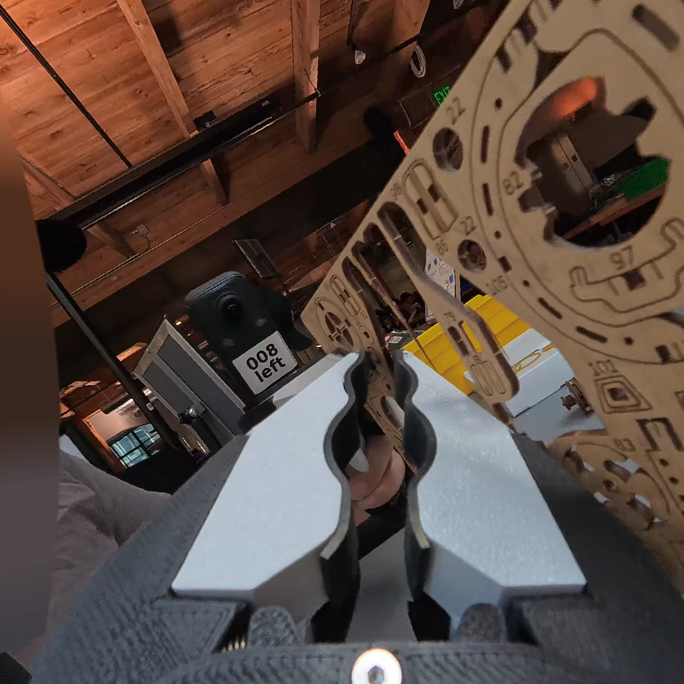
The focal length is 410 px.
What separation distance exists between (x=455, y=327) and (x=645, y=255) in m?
0.049

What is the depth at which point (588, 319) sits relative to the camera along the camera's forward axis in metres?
0.070

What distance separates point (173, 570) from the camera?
0.066 meters

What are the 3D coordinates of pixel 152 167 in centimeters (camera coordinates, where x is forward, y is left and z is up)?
(389.6, 155.1, 143.1)

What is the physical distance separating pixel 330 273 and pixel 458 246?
55 mm

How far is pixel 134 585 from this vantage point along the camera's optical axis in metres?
0.064

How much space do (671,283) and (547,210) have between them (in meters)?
0.023

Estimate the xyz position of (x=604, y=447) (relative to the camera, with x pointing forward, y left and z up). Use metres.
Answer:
(0.078, -0.055, -0.022)

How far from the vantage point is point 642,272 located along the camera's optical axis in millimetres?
60

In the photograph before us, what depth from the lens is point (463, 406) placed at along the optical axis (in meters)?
0.100

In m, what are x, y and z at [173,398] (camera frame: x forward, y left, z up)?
(0.904, 0.344, -0.127)

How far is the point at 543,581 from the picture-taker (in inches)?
2.27

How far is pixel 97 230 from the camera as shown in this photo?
4.367 meters

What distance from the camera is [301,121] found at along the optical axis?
509.2cm

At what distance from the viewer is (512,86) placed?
0.068m

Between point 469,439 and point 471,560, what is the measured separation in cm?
3.1
